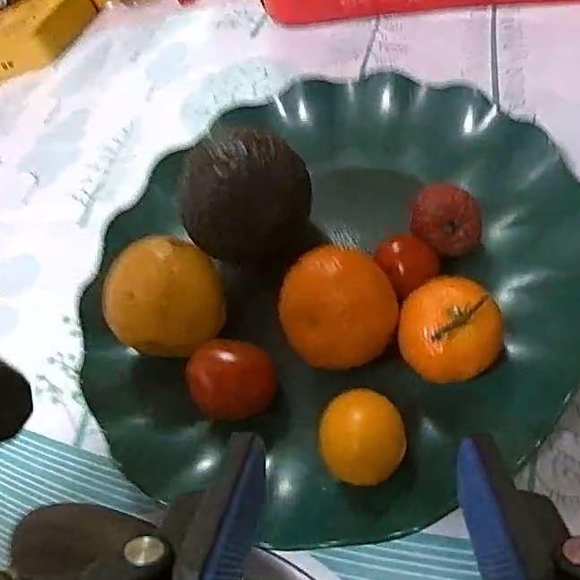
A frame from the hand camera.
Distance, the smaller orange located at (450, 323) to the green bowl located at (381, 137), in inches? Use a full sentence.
The actual distance between the smaller orange located at (450, 323) and the green bowl located at (381, 137) is close to 5.2 inches.
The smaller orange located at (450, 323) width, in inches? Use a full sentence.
To grasp the smaller orange located at (450, 323), the gripper must open about 1.5 inches.
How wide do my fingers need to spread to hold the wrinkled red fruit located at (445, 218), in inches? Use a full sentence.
To grasp the wrinkled red fruit located at (445, 218), the gripper must open about 1.3 inches.
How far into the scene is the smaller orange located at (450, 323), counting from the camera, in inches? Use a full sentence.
The z-distance from the camera to the smaller orange located at (450, 323) is 7.4 inches.
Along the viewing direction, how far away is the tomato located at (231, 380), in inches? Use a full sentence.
The estimated depth of the tomato located at (231, 380) from the camera is 8.1 inches.
